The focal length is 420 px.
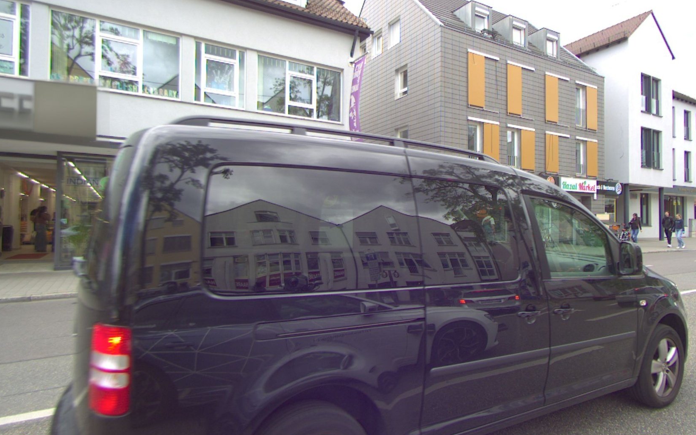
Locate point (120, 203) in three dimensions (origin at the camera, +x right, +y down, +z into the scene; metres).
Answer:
(-0.81, -0.05, 1.53)

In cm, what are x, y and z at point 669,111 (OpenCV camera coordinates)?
(2513, -797, 3127)

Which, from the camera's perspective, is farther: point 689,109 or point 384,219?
point 689,109

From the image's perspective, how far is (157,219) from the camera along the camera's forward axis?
1563mm

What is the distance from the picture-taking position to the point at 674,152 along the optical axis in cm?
3152

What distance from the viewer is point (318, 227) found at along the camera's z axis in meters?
1.80

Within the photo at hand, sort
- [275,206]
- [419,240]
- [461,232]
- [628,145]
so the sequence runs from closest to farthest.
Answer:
[275,206], [461,232], [419,240], [628,145]

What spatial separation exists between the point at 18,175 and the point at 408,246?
5.92 ft

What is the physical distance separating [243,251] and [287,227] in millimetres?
1338

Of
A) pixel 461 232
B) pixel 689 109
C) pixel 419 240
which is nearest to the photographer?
pixel 461 232

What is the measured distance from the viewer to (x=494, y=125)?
1824 cm

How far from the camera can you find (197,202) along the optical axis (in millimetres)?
1654

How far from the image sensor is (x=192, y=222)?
161cm

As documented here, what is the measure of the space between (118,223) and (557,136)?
73.5ft

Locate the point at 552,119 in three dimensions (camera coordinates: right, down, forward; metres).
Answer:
(10.22, -4.72, 20.31)

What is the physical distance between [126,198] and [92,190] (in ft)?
0.39

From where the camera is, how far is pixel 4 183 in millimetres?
1462

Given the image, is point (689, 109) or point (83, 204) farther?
point (689, 109)

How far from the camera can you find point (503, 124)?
61.2 feet

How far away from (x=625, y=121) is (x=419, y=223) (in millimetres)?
26988

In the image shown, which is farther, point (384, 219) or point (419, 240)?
point (384, 219)

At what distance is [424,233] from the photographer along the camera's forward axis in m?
2.44

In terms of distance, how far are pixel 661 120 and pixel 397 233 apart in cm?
3094
